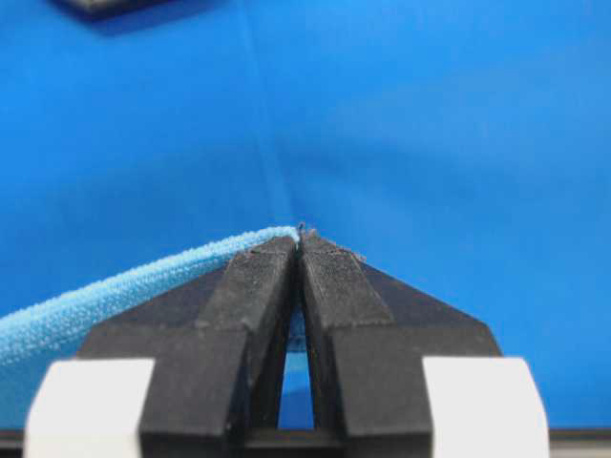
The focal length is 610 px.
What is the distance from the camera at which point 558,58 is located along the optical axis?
1.005 feet

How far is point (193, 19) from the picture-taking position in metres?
0.349

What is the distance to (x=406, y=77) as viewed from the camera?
1.031 ft

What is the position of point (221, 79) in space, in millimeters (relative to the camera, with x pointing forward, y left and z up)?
(331, 40, 79)

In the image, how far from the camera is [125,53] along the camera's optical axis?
348 millimetres

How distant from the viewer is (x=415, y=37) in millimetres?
323

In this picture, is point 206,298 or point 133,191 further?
point 133,191

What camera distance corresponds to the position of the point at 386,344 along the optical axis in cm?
7.7

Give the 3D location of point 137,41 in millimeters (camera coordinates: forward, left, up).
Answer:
(350, 90, 106)

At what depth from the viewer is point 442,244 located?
0.280 metres

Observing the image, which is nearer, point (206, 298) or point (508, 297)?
point (206, 298)

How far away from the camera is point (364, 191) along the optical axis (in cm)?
29.5

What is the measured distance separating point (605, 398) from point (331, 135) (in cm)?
17.1

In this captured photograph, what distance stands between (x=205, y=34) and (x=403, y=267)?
0.174 metres

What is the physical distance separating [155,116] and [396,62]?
13.2cm

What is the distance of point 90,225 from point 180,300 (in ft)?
0.771

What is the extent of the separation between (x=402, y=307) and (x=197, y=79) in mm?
269

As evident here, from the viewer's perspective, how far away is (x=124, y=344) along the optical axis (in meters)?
0.077

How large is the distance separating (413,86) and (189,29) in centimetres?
13.3

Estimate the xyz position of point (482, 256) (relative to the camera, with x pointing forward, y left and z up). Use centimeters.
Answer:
(27.6, -8.5, -1.4)

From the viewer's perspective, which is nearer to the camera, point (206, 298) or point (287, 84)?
point (206, 298)
